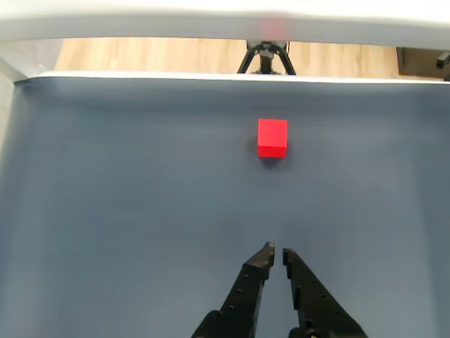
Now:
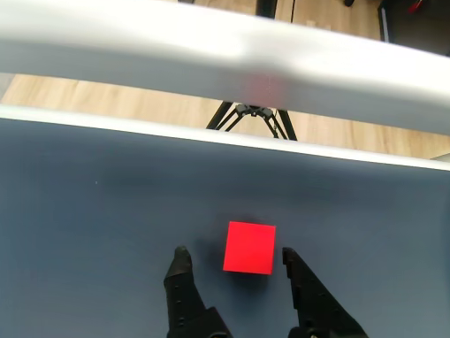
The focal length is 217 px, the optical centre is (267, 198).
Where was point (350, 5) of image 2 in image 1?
out of view
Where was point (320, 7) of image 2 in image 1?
out of view
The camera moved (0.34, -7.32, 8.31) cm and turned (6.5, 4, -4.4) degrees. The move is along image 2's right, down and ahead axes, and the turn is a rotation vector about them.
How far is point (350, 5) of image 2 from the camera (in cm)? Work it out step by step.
Same point in image 1: out of view, so can't triangulate
Estimated depth ≈ 118.5 cm
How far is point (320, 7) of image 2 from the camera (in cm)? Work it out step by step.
Same point in image 1: out of view, so can't triangulate
Estimated depth ≈ 115.0 cm
